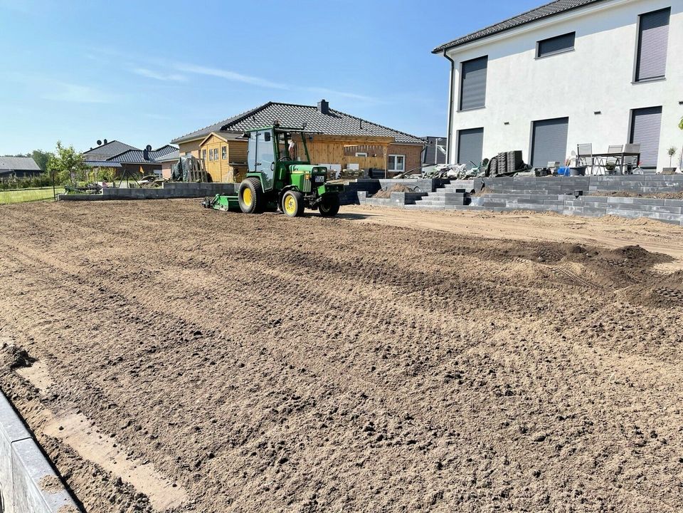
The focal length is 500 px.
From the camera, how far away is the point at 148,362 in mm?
4000

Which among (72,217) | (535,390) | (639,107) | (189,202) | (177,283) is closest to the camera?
(535,390)

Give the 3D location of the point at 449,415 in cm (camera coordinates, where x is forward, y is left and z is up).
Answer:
(307, -66, -97)

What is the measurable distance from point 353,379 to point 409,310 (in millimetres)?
1552

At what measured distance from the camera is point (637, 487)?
94.7 inches

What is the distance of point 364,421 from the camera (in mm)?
3055

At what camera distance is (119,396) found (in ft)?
11.5

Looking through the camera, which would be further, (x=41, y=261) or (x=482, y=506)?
(x=41, y=261)

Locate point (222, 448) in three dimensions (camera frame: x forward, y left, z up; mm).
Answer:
(2867, 681, -1095)

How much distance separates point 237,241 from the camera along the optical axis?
905 centimetres

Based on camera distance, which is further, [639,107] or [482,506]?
[639,107]

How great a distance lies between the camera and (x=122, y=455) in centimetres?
291

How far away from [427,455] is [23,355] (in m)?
3.47

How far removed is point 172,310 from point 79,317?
924 mm

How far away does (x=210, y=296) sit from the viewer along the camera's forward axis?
5.61 metres

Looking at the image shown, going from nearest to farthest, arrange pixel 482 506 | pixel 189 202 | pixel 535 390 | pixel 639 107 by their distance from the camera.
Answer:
pixel 482 506 < pixel 535 390 < pixel 639 107 < pixel 189 202

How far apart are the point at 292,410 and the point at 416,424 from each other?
791 millimetres

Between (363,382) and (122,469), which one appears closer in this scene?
(122,469)

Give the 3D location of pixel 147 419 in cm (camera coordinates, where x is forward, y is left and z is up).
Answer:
(322, 124, -104)

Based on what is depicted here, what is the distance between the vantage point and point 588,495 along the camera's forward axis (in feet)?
7.77

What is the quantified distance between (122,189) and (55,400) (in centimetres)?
1939

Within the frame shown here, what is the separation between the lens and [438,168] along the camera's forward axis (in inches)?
856

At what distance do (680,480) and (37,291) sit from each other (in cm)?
658
